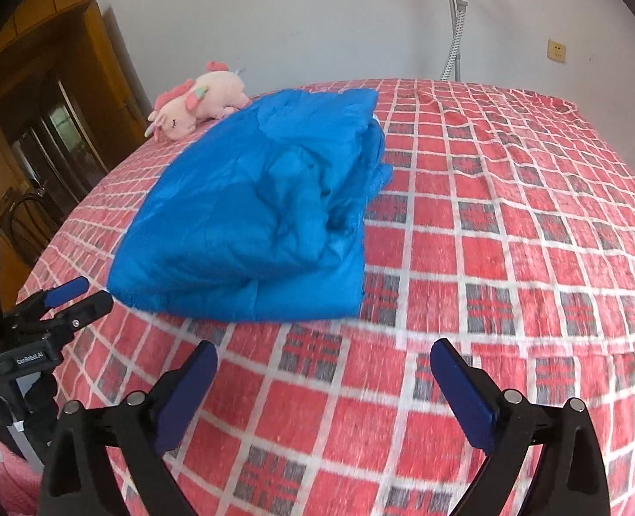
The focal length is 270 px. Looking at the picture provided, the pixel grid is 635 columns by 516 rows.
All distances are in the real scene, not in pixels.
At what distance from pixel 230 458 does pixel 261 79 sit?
1.441 m

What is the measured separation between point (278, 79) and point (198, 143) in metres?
1.128

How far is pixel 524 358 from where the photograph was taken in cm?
13.6

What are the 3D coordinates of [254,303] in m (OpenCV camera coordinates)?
(-0.044, 0.032, 0.183)

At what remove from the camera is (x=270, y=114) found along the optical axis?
234 mm

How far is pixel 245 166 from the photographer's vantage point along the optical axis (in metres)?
0.180

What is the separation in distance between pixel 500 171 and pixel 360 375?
0.293 m

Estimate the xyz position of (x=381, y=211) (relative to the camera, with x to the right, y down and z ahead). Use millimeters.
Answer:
(63, -47, 257)

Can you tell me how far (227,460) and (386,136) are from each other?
427 mm

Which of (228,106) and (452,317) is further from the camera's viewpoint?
(228,106)

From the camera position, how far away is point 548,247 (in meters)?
0.184

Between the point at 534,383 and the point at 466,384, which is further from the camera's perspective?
the point at 534,383

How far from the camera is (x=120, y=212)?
41.7 cm

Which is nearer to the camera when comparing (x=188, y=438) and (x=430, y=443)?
(x=430, y=443)

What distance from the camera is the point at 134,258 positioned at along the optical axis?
169 mm

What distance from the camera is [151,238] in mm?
167

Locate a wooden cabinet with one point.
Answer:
(43, 135)

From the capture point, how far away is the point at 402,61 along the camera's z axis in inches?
33.20
